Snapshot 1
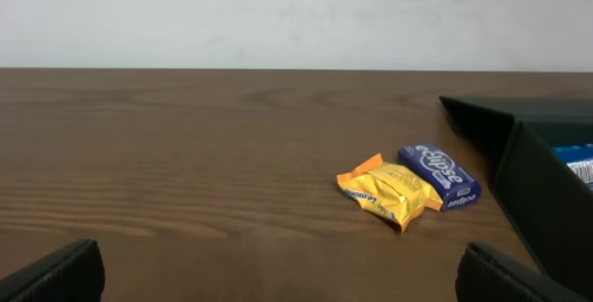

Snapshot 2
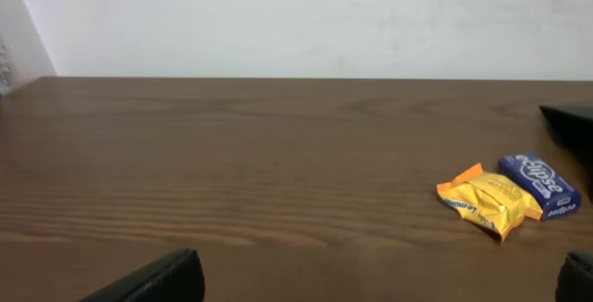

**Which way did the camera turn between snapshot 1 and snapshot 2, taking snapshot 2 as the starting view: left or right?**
right

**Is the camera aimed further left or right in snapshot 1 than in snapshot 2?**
right

